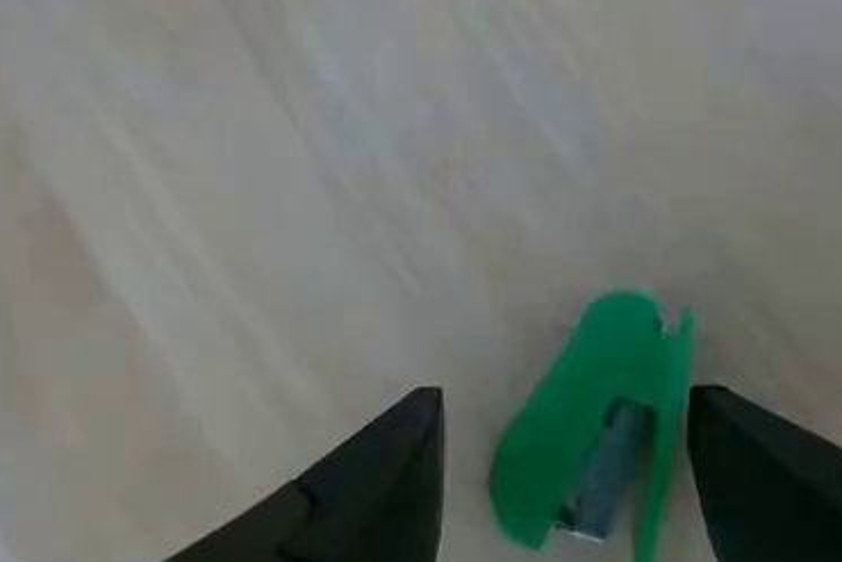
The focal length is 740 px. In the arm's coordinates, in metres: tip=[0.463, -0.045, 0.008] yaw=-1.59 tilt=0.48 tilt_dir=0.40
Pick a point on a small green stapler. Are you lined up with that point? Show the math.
Small green stapler: at (592, 431)
Going straight down, the gripper lands at: (565, 410)
Error right in the picture ~ 0.004 m
Error up in the picture ~ -0.003 m
Picture right, in the arm's axes = (cos(yaw), sin(yaw)) = (cos(-1.59), sin(-1.59)) = (-0.019, -1.000)
Picture up, in the arm's axes = (-sin(yaw), cos(yaw)) = (1.000, -0.019)
Move = error right * picture right + error up * picture up = 0.004 * (-0.019, -1.000) + (-0.003) * (1.000, -0.019) = (-0.003, -0.004) m
New position = tip + move = (0.463, -0.045) + (-0.003, -0.004) = (0.460, -0.049) m
Distance to move = sqrt((-0.003)**2 + (-0.004)**2) = 0.005 m
Lined up (within 0.02 m)? 0.005 < 0.02, so yes
